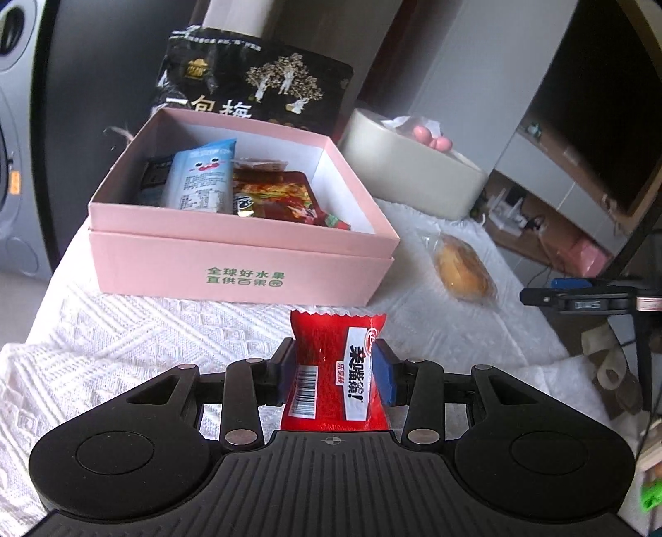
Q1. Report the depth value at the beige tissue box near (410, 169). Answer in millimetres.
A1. It's roughly 403 mm from the lens.

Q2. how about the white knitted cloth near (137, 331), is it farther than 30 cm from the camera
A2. No.

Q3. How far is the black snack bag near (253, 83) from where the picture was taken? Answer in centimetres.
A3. About 31.9 cm from the camera.

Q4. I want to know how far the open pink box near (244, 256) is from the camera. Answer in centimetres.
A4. It's 17.8 cm away.

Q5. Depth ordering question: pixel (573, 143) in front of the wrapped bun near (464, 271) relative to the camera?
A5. No.

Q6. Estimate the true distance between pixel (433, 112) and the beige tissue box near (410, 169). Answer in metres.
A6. 0.716 m

